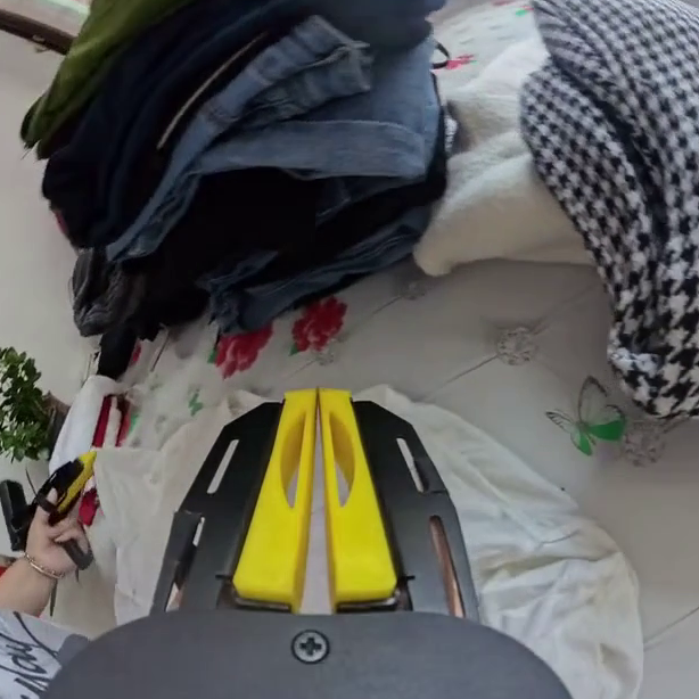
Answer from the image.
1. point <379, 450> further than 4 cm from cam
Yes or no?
yes
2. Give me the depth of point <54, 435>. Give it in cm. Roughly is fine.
69 cm
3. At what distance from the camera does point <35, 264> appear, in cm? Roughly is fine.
89 cm
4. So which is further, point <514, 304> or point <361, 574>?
point <514, 304>
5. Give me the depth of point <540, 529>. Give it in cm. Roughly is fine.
17 cm
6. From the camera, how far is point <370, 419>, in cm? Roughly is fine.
10 cm
